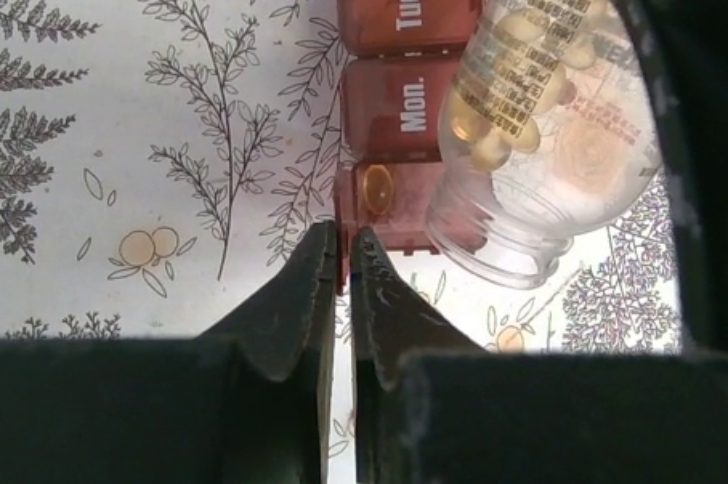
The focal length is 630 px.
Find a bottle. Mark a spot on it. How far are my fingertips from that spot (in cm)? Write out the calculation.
Where the fingertips would meet: at (342, 239), depth ≈ 14.9 cm
Bottle: at (546, 112), depth ≈ 12.4 cm
Forward = object depth − fingertip depth = 12.4 − 14.9 = -2.5 cm
Right of the fingertips ≈ 4.1 cm
Down from the fingertips ≈ -2.8 cm
Total distance = √(forward² + right² + down²) = √((-2.5)² + 4.1² + (-2.8)²) = 5.6 cm
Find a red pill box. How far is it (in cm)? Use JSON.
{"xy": [406, 0], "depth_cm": 16.9}
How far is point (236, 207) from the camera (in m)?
0.187
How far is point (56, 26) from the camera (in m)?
0.165
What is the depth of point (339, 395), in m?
0.204
